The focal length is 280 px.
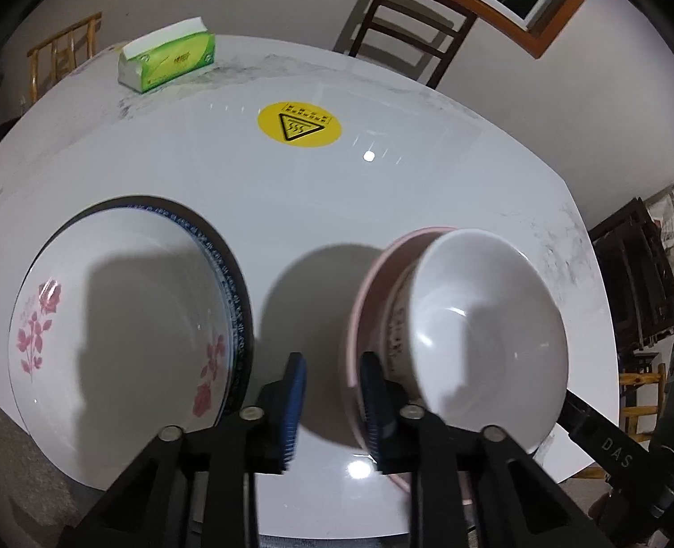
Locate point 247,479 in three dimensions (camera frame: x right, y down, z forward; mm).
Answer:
(-22, 49, 49)

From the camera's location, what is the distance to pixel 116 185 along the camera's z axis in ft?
0.613

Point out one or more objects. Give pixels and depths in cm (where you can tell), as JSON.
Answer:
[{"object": "green tissue box", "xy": [167, 71]}, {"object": "dark blue-rimmed plate", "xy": [237, 299], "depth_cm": 14.7}, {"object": "yellow warning sticker", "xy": [298, 123], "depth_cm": 28.3}, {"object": "pink plate", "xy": [372, 272]}, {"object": "white flowered plate", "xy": [112, 299], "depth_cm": 14.4}]

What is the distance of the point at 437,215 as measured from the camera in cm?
27.7

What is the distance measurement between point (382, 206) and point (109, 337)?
255 millimetres

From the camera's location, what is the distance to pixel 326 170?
0.258 metres

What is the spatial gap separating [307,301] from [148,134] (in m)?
0.256

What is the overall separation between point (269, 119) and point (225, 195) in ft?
0.416

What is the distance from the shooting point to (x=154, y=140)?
22.0 cm

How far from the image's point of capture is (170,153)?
218 millimetres

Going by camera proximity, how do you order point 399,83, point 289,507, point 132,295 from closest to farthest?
1. point 289,507
2. point 132,295
3. point 399,83

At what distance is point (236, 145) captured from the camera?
0.243 meters

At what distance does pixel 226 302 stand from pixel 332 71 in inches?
17.24

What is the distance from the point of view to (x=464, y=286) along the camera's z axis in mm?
150

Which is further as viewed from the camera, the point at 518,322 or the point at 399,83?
the point at 399,83

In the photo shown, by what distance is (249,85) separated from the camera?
300 millimetres

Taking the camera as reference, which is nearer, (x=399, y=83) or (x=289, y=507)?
(x=289, y=507)

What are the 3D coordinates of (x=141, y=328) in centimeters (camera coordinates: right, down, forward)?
(-12.9, 3.4, 14.5)
